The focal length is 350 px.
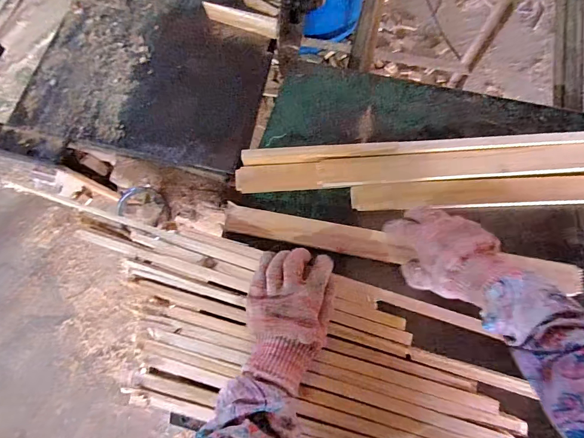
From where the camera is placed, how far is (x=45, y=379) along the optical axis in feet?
3.98

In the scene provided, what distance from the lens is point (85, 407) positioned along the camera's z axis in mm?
1214

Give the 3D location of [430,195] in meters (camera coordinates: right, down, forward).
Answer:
(0.215, -0.038, 0.545)

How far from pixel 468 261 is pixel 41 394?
140.5cm

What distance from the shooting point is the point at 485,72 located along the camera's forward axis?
139.2 cm

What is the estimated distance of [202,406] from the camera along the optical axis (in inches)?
17.76

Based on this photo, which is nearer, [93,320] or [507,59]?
[93,320]

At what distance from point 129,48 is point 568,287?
0.78 metres

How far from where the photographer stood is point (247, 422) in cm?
34.4

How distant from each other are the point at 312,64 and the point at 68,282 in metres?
1.20

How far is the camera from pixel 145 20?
24.90 inches

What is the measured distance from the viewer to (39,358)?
4.025 ft

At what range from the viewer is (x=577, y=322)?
13.15 inches

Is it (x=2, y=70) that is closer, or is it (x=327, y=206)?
(x=327, y=206)

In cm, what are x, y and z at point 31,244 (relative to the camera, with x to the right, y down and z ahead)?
(-96.1, 9.0, 129.9)

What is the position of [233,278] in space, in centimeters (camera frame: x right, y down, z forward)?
(-8.1, 8.1, 48.8)

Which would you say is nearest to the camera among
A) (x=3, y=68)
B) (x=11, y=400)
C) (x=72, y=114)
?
(x=72, y=114)

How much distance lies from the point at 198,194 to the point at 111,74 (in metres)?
0.26

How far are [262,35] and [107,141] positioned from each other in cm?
32.3

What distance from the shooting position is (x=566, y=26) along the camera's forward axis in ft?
2.17

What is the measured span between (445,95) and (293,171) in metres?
0.30

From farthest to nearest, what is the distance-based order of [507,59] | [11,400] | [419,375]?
[507,59] → [11,400] → [419,375]
